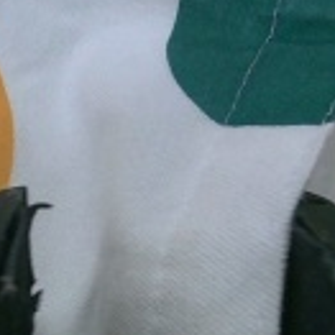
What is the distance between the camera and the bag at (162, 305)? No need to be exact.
8cm
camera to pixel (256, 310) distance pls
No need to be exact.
8cm
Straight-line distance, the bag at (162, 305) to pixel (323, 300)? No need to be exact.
2cm
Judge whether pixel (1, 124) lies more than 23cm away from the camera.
No
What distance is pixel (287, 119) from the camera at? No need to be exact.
10cm
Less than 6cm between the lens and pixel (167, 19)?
No
